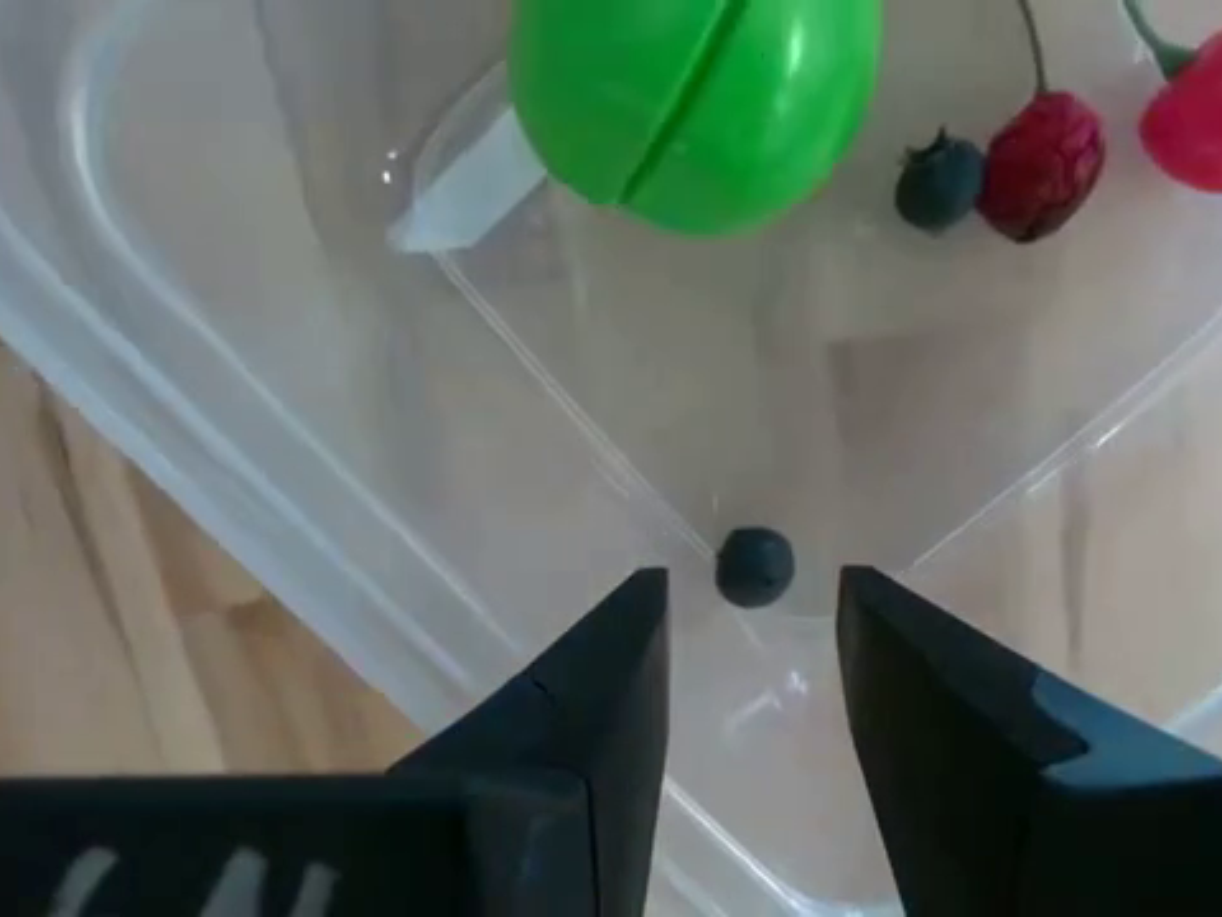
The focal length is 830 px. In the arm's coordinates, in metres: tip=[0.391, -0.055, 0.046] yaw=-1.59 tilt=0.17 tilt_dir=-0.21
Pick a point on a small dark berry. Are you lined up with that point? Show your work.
Small dark berry: pixel (752, 561)
Where the gripper would land: (722, 502)
Gap right in the picture ≈ 0.006 m
Gap up in the picture ≈ -0.011 m
Picture right, in the arm's axes = (cos(yaw), sin(yaw)) = (cos(-1.59), sin(-1.59)) = (-0.019, -1.000)
Picture up, in the arm's axes = (-sin(yaw), cos(yaw)) = (1.000, -0.019)
Move = gap right * picture right + gap up * picture up = 0.006 * (-0.019, -1.000) + (-0.011) * (1.000, -0.019) = (-0.011, -0.006) m
Goal = tip + move = (0.391, -0.055) + (-0.011, -0.006) = (0.380, -0.061) m
Distance to move = sqrt((-0.011)^2 + (-0.006)^2) = 0.013 m
Lined up (within 0.02 m)? 0.013 < 0.02, so yes
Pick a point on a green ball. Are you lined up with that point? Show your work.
Green ball: pixel (696, 92)
Where the gripper would land: (722, 502)
Gap right in the picture ≈ -0.007 m
Gap up in the picture ≈ 0.066 m
Picture right, in the arm's axes = (cos(yaw), sin(yaw)) = (cos(-1.59), sin(-1.59)) = (-0.019, -1.000)
Picture up, in the arm's axes = (-sin(yaw), cos(yaw)) = (1.000, -0.019)
Move = gap right * picture right + gap up * picture up = -0.007 * (-0.019, -1.000) + 0.066 * (1.000, -0.019) = (0.066, 0.006) m
Goal = tip + move = (0.391, -0.055) + (0.066, 0.006) = (0.457, -0.049) m
Distance to move = sqrt(0.066^2 + 0.006^2) = 0.066 m
Lined up (within 0.02 m)? 0.066 >= 0.02, so no
